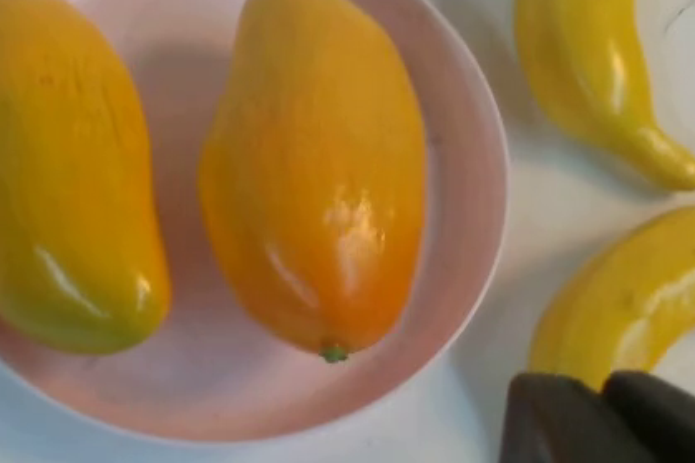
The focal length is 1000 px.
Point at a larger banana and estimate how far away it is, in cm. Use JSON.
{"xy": [670, 277], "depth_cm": 27.5}
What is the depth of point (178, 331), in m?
0.306
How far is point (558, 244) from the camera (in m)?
0.315
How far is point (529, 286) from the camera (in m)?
0.311
